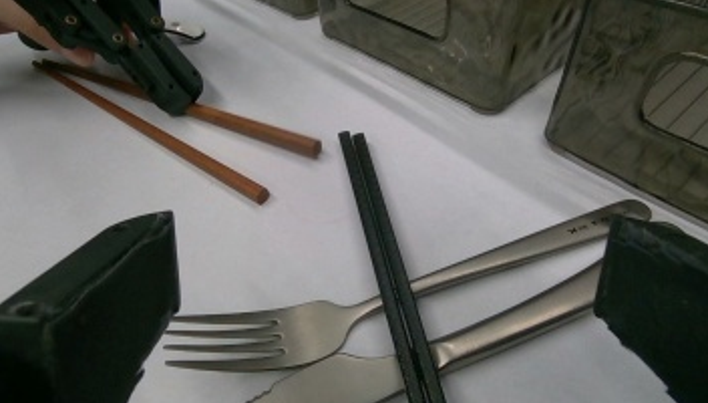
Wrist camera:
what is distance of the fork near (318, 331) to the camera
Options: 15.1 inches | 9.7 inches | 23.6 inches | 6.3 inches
6.3 inches
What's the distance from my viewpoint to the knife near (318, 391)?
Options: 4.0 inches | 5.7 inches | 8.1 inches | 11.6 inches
5.7 inches
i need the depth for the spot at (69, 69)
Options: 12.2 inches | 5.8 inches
12.2 inches
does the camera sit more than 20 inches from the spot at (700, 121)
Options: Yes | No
No
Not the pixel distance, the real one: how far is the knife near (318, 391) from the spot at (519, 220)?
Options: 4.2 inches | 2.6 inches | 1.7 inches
4.2 inches
